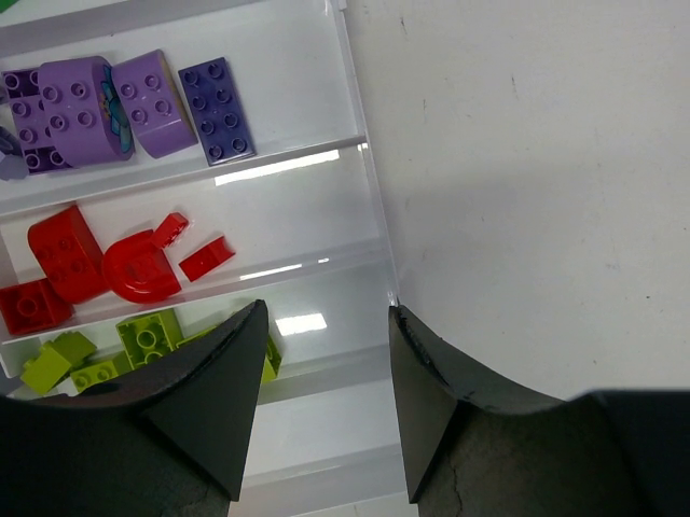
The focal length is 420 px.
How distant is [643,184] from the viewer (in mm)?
306

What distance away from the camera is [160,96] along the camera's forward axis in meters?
0.262

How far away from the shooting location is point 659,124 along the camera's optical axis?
299 mm

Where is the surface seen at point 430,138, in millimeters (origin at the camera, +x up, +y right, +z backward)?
(86, 61, -295)

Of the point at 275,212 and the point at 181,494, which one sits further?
the point at 275,212

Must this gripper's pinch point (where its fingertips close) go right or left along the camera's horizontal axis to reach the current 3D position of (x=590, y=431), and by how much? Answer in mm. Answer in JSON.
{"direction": "right", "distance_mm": 26}

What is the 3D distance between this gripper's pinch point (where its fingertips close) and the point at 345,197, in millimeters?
160

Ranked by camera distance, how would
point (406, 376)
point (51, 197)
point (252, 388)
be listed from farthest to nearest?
point (51, 197) → point (252, 388) → point (406, 376)

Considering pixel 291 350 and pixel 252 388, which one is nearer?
pixel 252 388

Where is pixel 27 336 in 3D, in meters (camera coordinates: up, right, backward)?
(-0.050, -0.210, -0.276)

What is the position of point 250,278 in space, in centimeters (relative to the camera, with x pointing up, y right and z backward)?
(-1.2, -6.7, -30.3)

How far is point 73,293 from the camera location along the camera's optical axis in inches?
11.16

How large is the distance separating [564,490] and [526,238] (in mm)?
298

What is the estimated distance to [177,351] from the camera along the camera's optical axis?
0.097 metres

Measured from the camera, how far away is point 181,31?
27.4 cm

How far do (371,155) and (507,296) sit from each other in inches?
5.76

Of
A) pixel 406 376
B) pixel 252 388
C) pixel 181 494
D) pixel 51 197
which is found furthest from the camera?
pixel 51 197

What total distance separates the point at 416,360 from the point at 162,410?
5.2 centimetres

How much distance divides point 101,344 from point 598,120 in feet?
1.291

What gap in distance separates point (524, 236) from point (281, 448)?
24.5 centimetres

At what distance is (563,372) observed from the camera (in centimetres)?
32.9

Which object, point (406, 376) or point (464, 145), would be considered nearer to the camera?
point (406, 376)

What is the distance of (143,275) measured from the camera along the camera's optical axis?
0.284 metres

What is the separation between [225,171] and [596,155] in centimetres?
26.4

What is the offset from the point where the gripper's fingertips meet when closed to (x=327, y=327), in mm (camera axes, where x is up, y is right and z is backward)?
(-31, -6, -162)

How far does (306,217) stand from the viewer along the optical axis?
0.977 feet

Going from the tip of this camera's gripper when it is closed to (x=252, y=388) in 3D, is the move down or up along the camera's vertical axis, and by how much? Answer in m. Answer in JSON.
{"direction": "down", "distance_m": 0.021}
